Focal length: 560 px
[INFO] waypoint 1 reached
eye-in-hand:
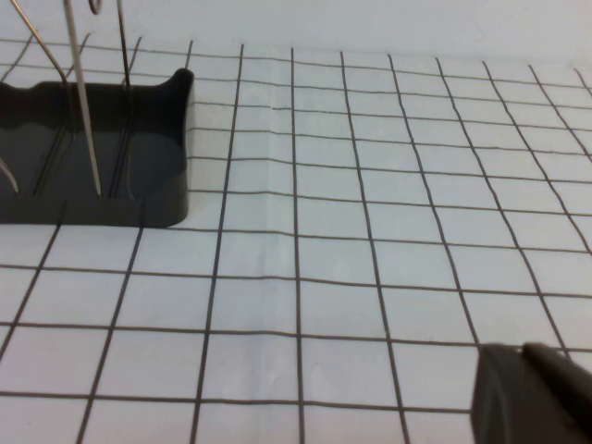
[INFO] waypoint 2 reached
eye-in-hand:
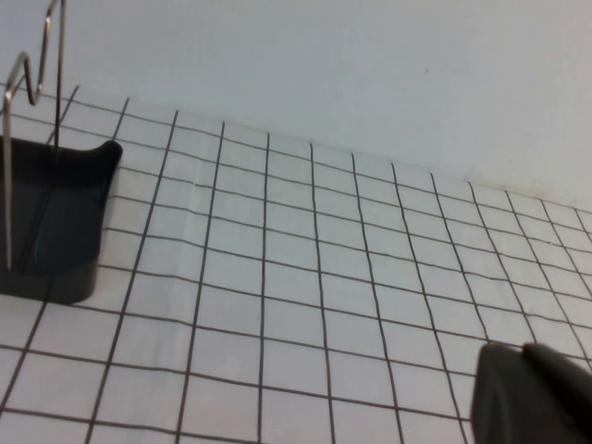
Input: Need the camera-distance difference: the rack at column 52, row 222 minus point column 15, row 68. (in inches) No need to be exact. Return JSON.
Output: {"value_in": 5}
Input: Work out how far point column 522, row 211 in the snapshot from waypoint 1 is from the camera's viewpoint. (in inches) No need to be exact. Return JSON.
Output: {"value_in": 16}
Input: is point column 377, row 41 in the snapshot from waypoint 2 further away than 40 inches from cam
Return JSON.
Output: {"value": false}
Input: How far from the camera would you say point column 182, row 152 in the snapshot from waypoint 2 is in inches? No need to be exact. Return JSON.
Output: {"value_in": 21}
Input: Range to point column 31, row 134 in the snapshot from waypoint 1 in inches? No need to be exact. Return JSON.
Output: {"value_in": 16}
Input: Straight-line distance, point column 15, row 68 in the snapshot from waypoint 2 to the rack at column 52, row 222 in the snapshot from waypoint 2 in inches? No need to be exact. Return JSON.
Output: {"value_in": 6}
